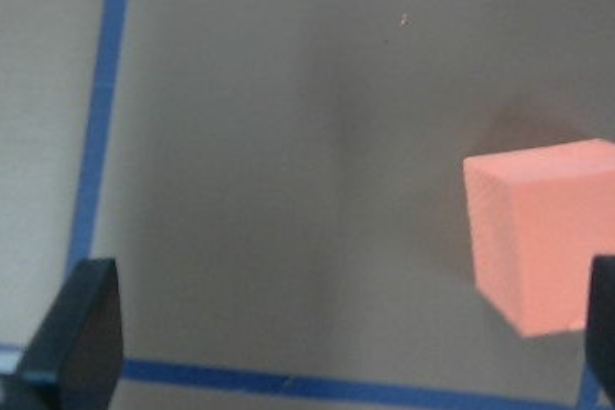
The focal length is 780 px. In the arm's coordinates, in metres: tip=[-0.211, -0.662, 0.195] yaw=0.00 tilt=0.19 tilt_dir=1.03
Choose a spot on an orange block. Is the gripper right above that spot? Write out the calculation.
Orange block: at (550, 209)
Spot straight below the gripper: (288, 161)
Gap right in the image ≈ 0.096 m
Gap up in the image ≈ -0.013 m
Image right, in the arm's axes = (cos(yaw), sin(yaw)) = (cos(0.00), sin(0.00)) = (1.000, 0.000)
Image up, in the arm's axes = (-sin(yaw), cos(yaw)) = (0.000, 1.000)
Move = gap right · image right + gap up · image up = 0.096 · (1.000, 0.000) + (-0.013) · (0.000, 1.000) = (0.096, -0.013) m
New position = tip + move = (-0.211, -0.662) + (0.096, -0.013) = (-0.115, -0.675) m
Length of the move = √(0.096² + (-0.013)²) = 0.097 m
Lined up (within 0.02 m)? 0.097 ≥ 0.02, so no
